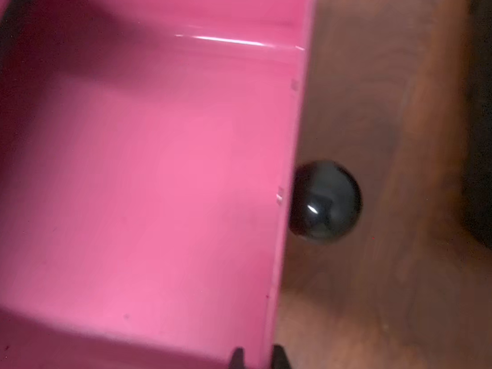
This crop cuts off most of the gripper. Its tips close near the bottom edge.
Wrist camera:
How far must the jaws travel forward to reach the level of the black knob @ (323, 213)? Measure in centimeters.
4.4
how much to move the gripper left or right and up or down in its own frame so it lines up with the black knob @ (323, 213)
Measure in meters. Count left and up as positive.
[-0.025, 0.027]
